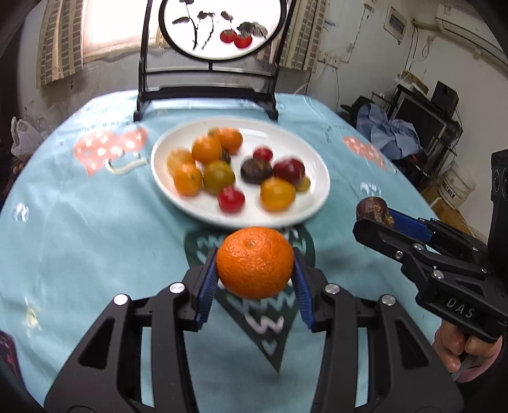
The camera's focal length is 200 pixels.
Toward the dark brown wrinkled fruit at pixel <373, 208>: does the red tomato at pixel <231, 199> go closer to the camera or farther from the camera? Closer
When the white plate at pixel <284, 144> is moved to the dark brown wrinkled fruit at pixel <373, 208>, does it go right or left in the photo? Right
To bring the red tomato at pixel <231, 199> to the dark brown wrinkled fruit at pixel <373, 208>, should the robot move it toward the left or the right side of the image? Right
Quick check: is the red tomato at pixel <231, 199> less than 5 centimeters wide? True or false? True
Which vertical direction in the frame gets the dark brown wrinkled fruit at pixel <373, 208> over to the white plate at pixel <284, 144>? Up
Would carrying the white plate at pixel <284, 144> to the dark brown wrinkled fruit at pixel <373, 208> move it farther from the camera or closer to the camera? Closer
